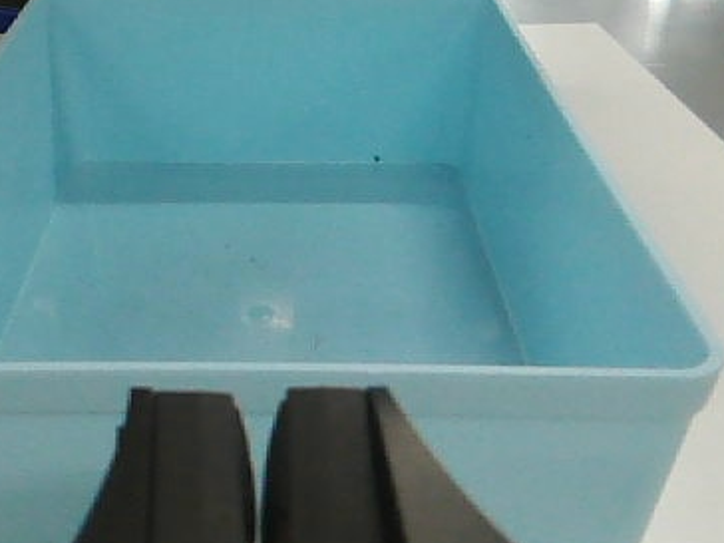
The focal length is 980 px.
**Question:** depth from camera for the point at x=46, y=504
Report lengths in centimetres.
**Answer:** 26.2 cm

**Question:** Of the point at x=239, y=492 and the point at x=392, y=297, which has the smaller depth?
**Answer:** The point at x=239, y=492

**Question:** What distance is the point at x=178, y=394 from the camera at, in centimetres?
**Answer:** 10.7 cm

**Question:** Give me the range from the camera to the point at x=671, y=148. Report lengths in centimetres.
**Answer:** 59.1 cm

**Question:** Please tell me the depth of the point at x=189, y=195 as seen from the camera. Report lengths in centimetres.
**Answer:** 51.0 cm

